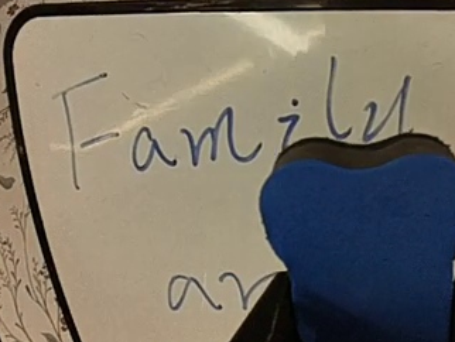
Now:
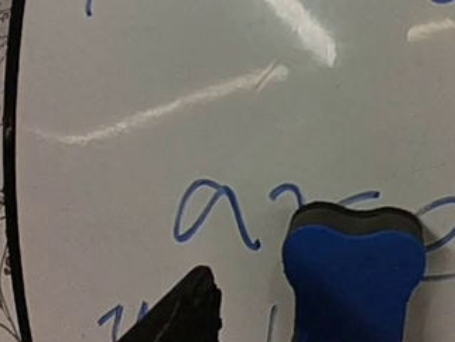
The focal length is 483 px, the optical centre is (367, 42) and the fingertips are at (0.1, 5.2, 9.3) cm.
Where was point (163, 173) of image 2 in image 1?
[152, 273]
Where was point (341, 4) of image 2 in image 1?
[230, 170]
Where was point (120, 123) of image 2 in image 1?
[117, 248]
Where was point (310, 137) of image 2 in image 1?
[233, 246]
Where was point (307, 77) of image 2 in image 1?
[221, 213]
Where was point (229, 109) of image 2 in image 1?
[181, 236]
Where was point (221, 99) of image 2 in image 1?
[174, 231]
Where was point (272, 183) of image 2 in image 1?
[218, 272]
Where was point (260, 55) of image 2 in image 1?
[190, 205]
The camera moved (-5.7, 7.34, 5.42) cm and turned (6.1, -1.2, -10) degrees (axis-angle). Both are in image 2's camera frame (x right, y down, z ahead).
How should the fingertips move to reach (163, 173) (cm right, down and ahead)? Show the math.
Same point in image 1: (152, 273)
Lens distortion: too large to triangulate
Depth by eye ≈ 13.5 cm
Right of the camera ≈ -6.2 cm
Down from the camera ≈ 4.0 cm
Offset = (right, down, depth) - fingertips = (-6.2, 4.0, 13.5) - (0.1, 5.2, 9.3) = (-6.3, -1.2, 4.2) cm
Between the fingers? no
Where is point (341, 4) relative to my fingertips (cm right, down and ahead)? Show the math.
Same point in image 1: (230, 170)
Lens distortion: noticeable, but triangulation still works here
With the camera's turn undone = (230, 170) rotated by (-6.1, 1.2, 10) degrees = (211, 200)
Shift in y = 200 - 4 = 196 px
Pixels from centre = 200 - 42 = 158 px
Depth = (focal length * move down - pixels from centre * move ahead) / shift = (483 * 7.34 - 158 * 5.42) / 196 = (3545.22 - 856.36) / 196 = 2688.86 / 196 = 13.7 cm
Right of the camera = (x - centre x) * depth / focal length = (341 - 367) * 13.7 / 483 = -0.7 cm
Down from the camera = (y - centre y) * depth / focal length = (4 - 42) * 13.7 / 483 = -1.1 cm
Offset = (right, down, depth) - fingertips = (-0.7, -1.1, 13.7) - (0.1, 5.2, 9.3) = (-0.8, -6.3, 4.4) cm
Between the fingers? no
